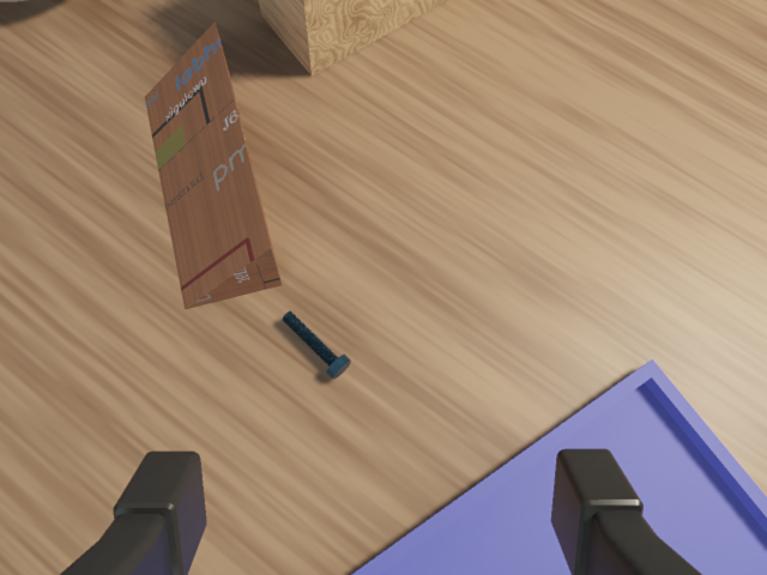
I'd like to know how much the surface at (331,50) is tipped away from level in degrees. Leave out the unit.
90
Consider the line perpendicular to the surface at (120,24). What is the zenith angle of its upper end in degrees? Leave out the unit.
0
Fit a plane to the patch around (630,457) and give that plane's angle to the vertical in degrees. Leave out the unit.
90
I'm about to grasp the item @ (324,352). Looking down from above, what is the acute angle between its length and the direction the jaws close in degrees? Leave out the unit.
45
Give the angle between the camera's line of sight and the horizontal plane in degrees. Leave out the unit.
68
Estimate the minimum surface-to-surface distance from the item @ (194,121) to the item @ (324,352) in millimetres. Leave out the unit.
13
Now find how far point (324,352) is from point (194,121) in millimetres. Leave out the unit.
105
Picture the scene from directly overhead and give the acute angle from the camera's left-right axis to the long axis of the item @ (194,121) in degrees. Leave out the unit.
74
